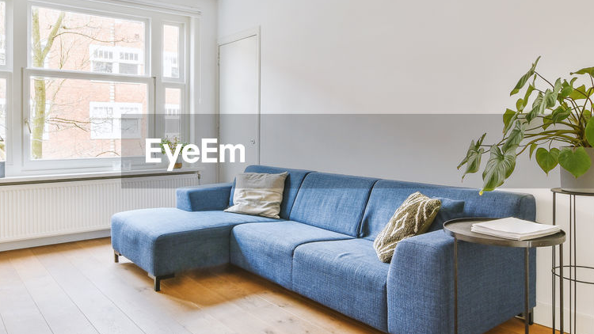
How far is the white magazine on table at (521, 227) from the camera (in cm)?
196.1
